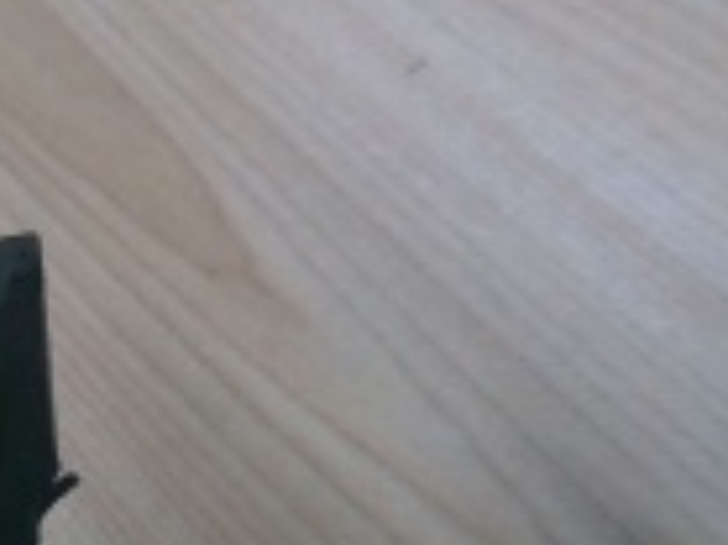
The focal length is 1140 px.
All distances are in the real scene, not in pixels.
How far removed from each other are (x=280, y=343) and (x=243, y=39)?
0.05m

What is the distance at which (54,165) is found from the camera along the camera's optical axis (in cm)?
15.3

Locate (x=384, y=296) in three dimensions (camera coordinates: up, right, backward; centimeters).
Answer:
(-0.3, 0.2, -13.9)

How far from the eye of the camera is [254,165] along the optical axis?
15.0cm

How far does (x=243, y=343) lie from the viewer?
0.452 ft

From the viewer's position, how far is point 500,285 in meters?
0.14

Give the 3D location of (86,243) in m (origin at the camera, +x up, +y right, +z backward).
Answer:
(0.004, -0.036, -0.147)

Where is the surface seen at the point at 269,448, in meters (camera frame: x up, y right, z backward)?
(-0.020, -0.011, -0.131)

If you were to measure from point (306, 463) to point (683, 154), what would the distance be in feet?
0.20

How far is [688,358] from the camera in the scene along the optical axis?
133 millimetres

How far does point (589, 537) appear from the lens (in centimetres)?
12.4

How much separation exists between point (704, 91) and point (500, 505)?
6.3 cm

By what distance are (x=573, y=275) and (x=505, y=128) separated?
23 mm

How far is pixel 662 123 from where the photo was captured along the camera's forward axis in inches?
5.86

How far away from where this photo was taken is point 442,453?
0.13 metres

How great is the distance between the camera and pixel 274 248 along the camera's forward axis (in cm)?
14.4
